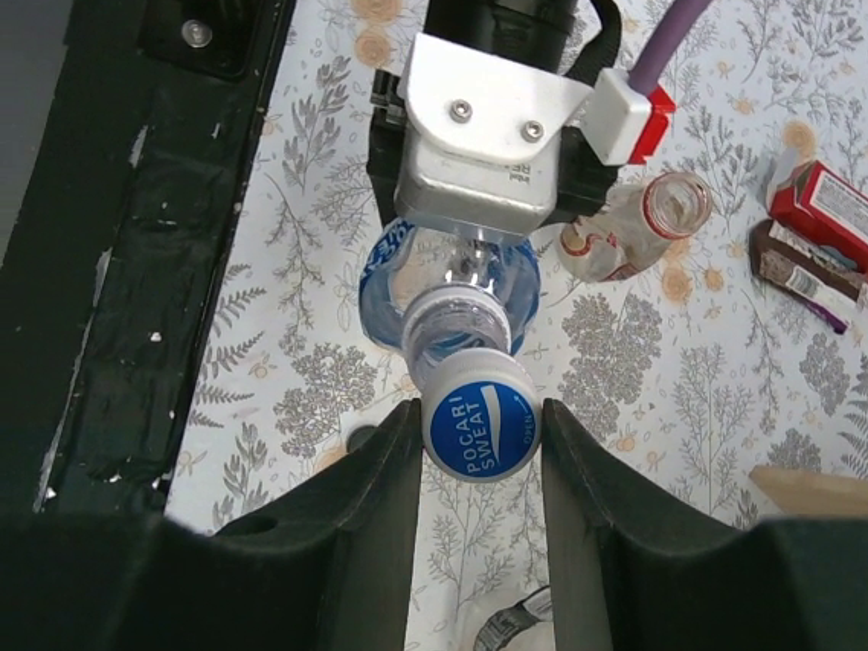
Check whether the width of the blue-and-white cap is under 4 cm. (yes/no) Yes
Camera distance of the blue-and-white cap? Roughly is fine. 14 cm or so.
